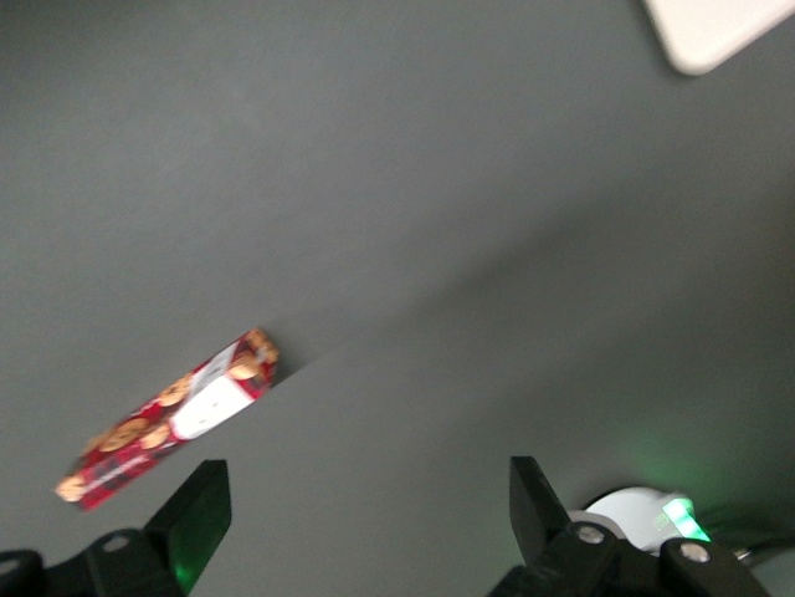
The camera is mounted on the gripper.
Going 0.5 m along the direction the fingers point: short of the red cookie box @ 225,384 still?
No
Which direction, left or right, aligns the end effector with the red cookie box @ 225,384?
Left
